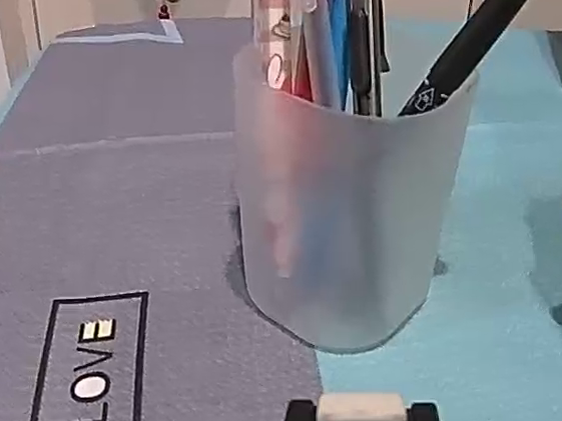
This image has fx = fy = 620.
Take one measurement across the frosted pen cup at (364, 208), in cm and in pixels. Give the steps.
True size: about 6.8 cm
Endpoints: (237, 193), (441, 218)
Apparent size = sqrt((441 - 237)^2 + (218 - 193)^2) = 206 px
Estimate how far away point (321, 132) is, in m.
0.163
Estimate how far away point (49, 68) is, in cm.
37.5
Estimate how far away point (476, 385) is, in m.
0.212
